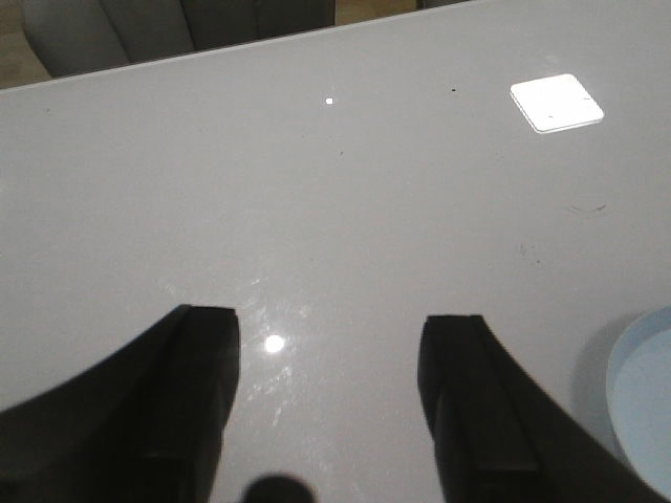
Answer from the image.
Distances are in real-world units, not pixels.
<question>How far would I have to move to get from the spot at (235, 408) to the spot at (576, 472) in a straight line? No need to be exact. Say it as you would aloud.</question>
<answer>three hundred fifty-six millimetres</answer>
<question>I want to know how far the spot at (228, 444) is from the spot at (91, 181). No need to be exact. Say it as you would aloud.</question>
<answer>three hundred thirty-seven millimetres</answer>
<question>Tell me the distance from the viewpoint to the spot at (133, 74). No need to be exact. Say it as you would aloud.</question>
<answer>six hundred eighty-seven millimetres</answer>
